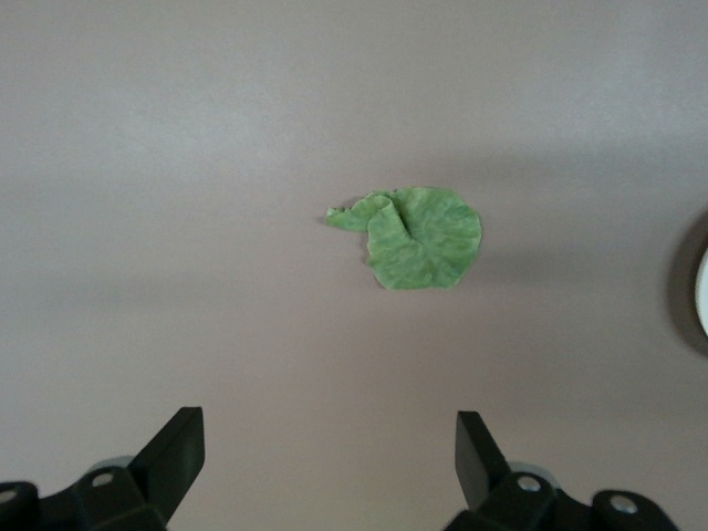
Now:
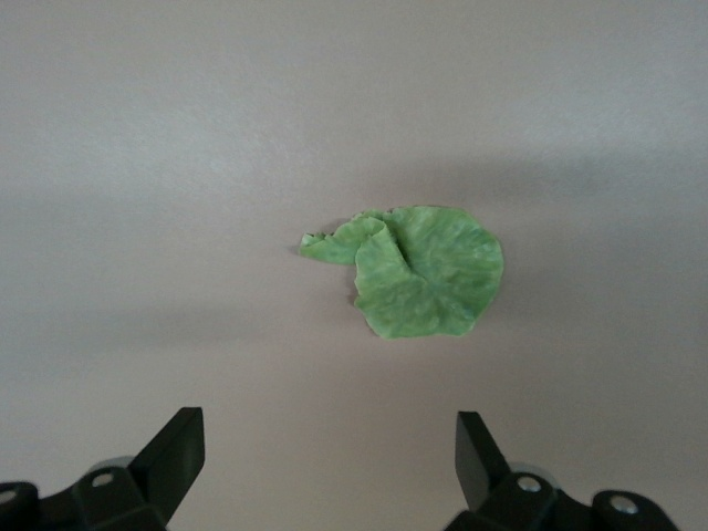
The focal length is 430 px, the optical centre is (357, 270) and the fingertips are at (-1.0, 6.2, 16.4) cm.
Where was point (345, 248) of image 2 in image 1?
[360, 219]
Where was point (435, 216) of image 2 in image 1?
[429, 195]
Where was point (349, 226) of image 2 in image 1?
[363, 202]
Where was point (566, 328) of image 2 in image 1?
[531, 284]
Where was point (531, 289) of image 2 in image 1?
[503, 253]
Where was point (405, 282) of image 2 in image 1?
[405, 245]
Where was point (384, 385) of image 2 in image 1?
[388, 327]
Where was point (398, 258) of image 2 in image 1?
[400, 227]
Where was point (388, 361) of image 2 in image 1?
[392, 308]
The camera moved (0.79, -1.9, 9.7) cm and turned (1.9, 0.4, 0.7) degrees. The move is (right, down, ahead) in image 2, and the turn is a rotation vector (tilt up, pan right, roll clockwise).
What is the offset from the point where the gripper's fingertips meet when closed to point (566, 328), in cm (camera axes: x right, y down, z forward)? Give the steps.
In image 1: (531, 284)
Lens distortion: small
Without the rotation = (531, 284) rotated by (-1.9, -0.4, -0.7) degrees = (528, 296)
Parallax in x = 528 − 566 = -38 px
Pixels from centre = 528 − 357 = 171 px
Depth = (focal length × move right − pixels from centre × move ahead) / parallax = (430 × 0.79 − 171 × 9.7) / (-38) = (339.7 − 1658.7) / (-38) = -1319 / (-38) = 34.7 cm
Right of the camera = (x − centre x) × depth / focal length = (566 − 357) × 34.7 / 430 = 16.9 cm
Down from the camera = (y − centre y) × depth / focal length = (328 − 270) × 34.7 / 430 = 4.7 cm
Offset = (right, down, depth) − fingertips = (16.9, 4.7, 34.7) − (-1.0, 6.2, 16.4) = (17.9, -1.5, 18.3) cm
Between the fingers? no
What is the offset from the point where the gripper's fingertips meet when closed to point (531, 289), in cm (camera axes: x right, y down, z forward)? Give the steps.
In image 1: (503, 253)
Lens distortion: small
Without the rotation = (503, 253) rotated by (-1.9, -0.4, -0.7) degrees = (499, 266)
Parallax in x = 499 − 531 = -32 px
Pixels from centre = 499 − 357 = 142 px
Depth = (focal length × move right − pixels from centre × move ahead) / parallax = (430 × 0.79 − 142 × 9.7) / (-32) = (339.7 − 1377.4) / (-32) = -1037.7 / (-32) = 32.4 cm
Right of the camera = (x − centre x) × depth / focal length = (531 − 357) × 32.4 / 430 = 13.1 cm
Down from the camera = (y − centre y) × depth / focal length = (289 − 270) × 32.4 / 430 = 1.4 cm
Offset = (right, down, depth) − fingertips = (13.1, 1.4, 32.4) − (-1.0, 6.2, 16.4) = (14.1, -4.8, 16.0) cm
Between the fingers? no
